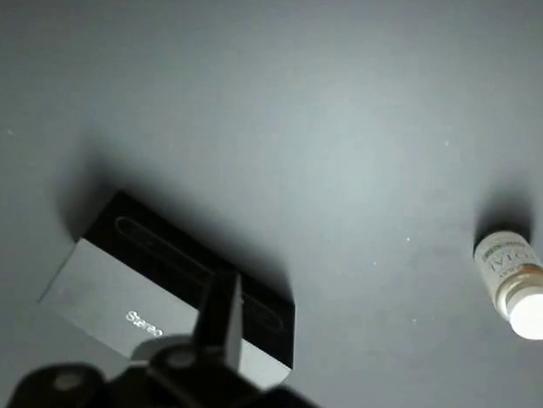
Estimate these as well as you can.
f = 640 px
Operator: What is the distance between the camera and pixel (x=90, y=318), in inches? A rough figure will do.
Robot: 20 in
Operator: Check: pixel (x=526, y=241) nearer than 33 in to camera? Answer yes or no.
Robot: yes
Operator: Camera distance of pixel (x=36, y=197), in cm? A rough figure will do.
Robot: 59 cm
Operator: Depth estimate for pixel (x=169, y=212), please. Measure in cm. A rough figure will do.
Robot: 58 cm
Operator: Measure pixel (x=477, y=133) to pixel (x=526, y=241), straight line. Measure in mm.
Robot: 108 mm
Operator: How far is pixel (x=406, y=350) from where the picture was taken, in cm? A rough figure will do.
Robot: 63 cm
